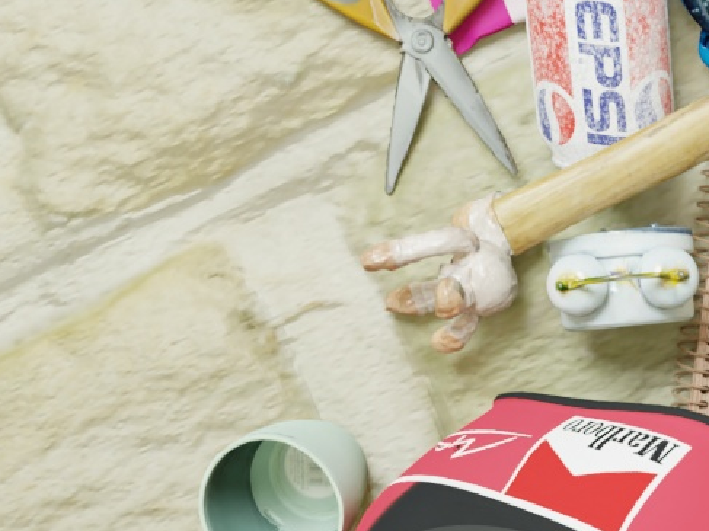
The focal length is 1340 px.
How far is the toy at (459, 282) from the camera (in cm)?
77.6
